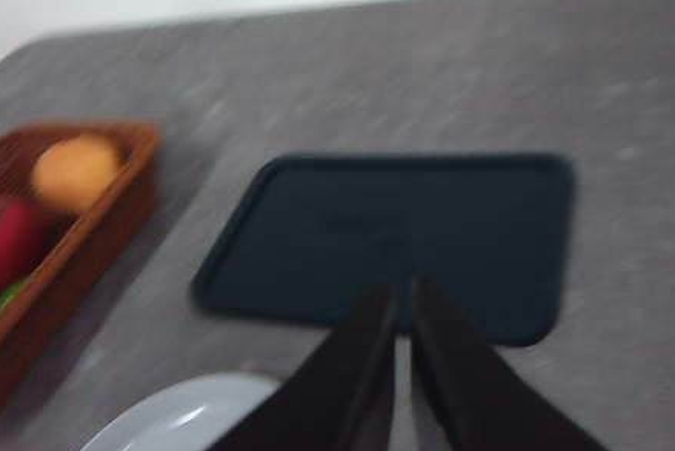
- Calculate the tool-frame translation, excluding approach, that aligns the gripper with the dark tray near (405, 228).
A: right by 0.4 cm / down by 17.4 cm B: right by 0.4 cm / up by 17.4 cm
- A
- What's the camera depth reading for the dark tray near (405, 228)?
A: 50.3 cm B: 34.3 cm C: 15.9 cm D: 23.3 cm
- A
